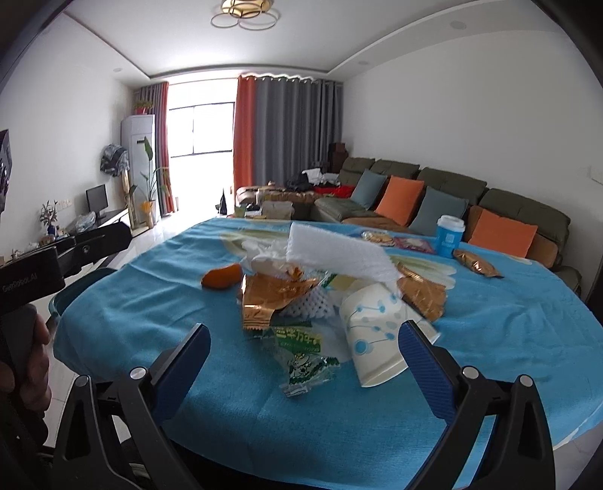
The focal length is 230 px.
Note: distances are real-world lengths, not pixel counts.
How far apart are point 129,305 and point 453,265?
530 mm

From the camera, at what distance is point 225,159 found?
3786mm

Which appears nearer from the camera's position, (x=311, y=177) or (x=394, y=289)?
(x=394, y=289)

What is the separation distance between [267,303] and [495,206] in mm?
1811

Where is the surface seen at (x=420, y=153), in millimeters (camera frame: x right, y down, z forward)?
(1291, -1197, 2143)

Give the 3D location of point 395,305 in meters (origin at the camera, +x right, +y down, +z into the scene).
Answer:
(0.087, 0.042, 0.206)

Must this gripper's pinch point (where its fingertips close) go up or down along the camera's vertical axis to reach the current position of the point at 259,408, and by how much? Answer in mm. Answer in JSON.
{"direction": "down", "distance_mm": 70}

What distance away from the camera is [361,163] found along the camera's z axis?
294.7 centimetres

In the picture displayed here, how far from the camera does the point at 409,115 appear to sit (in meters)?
2.153

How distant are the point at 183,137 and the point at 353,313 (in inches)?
175.76

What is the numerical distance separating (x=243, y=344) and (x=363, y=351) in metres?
0.108

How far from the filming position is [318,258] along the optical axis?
0.229m

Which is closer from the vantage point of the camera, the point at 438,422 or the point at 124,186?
the point at 438,422

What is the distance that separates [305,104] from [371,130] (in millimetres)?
1449

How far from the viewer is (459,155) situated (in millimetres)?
1640

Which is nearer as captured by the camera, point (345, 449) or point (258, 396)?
point (345, 449)

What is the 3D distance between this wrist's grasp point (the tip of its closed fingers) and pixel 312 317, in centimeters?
11.4

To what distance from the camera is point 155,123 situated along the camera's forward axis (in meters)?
2.781

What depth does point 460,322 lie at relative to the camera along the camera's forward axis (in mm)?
229

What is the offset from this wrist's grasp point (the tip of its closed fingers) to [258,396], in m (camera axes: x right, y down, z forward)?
(-0.036, 0.065, 0.021)

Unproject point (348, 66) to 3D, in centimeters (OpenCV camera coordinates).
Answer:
(68.3, -303.4, 262.1)

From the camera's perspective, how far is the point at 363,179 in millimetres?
2542

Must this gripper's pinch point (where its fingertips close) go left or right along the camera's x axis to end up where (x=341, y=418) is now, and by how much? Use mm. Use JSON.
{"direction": "right", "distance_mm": 25}

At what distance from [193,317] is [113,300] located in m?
0.137

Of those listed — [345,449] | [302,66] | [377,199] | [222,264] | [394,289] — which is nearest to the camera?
[345,449]

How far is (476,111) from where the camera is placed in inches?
50.47

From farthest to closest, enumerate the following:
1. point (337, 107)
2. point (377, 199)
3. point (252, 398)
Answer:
point (337, 107)
point (377, 199)
point (252, 398)
